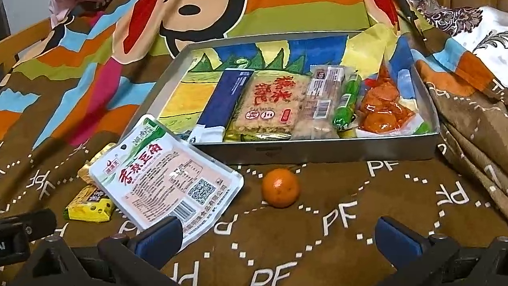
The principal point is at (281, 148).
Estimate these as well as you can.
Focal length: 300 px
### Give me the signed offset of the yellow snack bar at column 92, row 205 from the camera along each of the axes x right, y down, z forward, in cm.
(-18.3, 5.7, 24.8)

